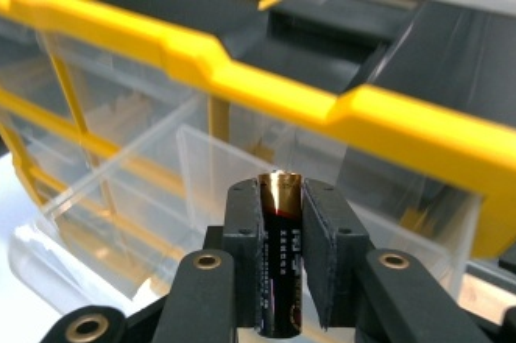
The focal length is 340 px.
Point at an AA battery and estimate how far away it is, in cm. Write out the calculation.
Location: (281, 268)
Edges: (279, 172), (279, 337)
Span in pixels = 337 - 172 = 165 px
Real span: about 5.0 cm
Depth = focal length * real span / span in pixels = 340 * 5.0 / 165 = 10.3 cm
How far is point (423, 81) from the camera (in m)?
0.132
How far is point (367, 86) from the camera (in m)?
0.126
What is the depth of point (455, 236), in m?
0.112
